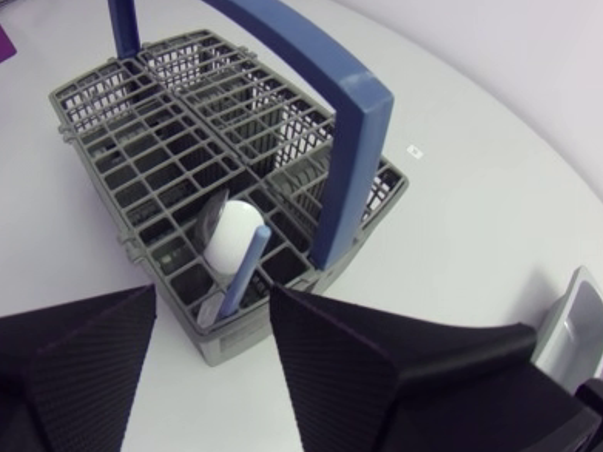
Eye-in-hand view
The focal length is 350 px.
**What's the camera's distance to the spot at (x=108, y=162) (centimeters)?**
About 17.6 centimeters.

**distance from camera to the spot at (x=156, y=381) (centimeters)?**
About 22.4 centimeters.

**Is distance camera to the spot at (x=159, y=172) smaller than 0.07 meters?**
Nope.

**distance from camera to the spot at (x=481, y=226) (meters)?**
About 0.356 meters.

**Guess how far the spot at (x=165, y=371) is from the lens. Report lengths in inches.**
About 9.1 inches.

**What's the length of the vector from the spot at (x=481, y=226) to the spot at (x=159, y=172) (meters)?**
About 0.334 meters.

